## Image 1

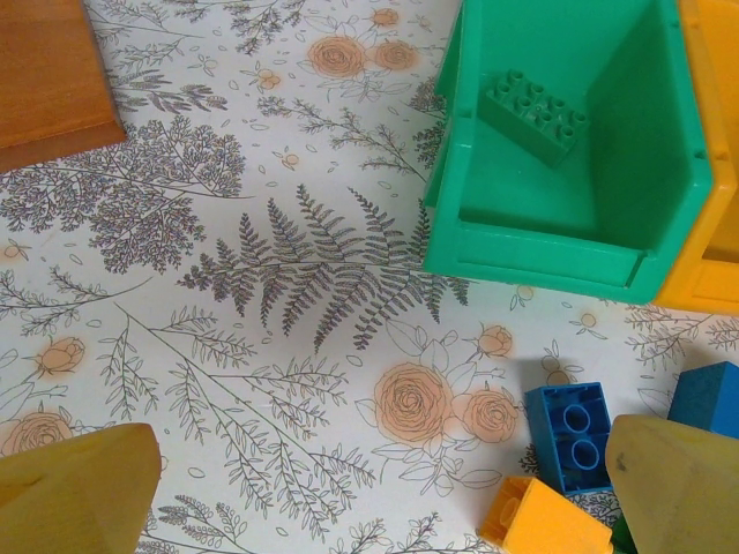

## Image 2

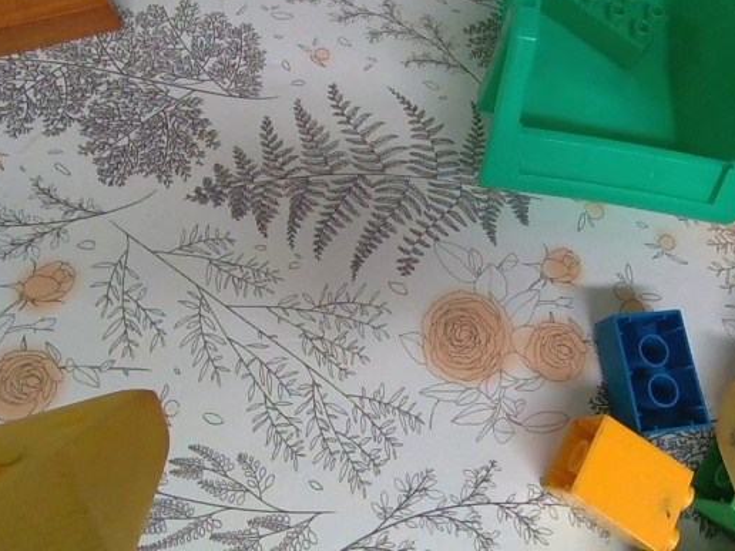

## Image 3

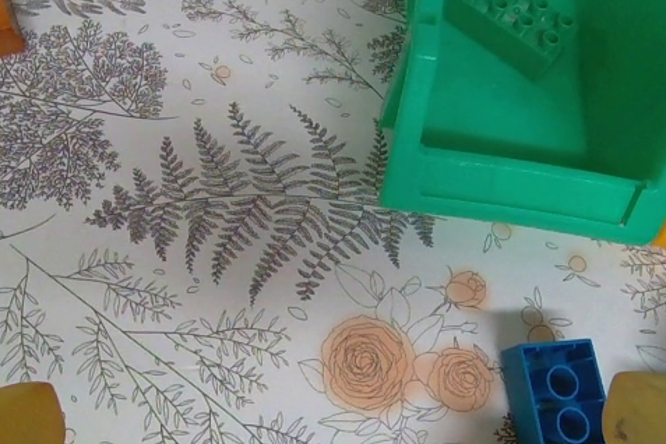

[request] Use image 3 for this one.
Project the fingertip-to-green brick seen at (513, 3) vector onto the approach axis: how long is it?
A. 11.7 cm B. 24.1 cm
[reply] B.
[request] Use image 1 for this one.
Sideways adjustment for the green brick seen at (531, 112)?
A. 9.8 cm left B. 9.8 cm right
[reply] B.
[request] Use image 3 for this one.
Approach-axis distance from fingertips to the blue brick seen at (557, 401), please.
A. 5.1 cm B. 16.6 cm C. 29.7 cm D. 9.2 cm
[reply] D.
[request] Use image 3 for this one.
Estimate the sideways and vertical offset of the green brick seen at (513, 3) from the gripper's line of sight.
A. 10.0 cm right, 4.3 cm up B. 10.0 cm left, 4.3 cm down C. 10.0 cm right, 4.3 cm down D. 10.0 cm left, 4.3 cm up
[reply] A.
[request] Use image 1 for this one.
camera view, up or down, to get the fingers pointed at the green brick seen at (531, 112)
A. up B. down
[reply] A.
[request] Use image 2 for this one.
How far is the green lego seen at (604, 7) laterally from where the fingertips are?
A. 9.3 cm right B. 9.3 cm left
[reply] A.
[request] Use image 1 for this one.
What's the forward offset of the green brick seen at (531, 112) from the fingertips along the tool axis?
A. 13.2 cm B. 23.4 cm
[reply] B.
